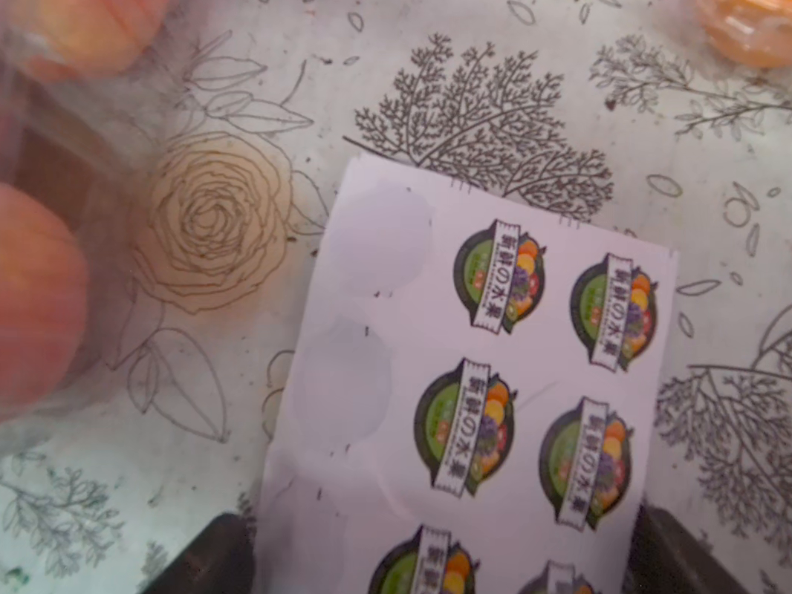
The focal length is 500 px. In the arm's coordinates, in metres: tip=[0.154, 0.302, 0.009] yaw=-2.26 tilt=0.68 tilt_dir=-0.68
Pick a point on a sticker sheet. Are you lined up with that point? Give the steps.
Sticker sheet: pixel (455, 466)
Spot straight below the gripper: (442, 540)
Error right in the image ≈ 0.003 m
Error up in the image ≈ 0.013 m
Image right, in the arm's axes = (cos(yaw), sin(yaw)) = (cos(-2.26), sin(-2.26)) = (-0.636, -0.772)
Image up, in the arm's axes = (-sin(yaw), cos(yaw)) = (0.772, -0.636)
Move = error right × image right + error up × image up = 0.003 × (-0.636, -0.772) + 0.013 × (0.772, -0.636) = (0.008, -0.011) m
Goal = tip + move = (0.154, 0.302) + (0.008, -0.011) = (0.162, 0.291) m
Distance to move = √(0.008² + (-0.011)²) = 0.014 m
Lined up (within 0.02 m)? 0.014 < 0.02, so yes
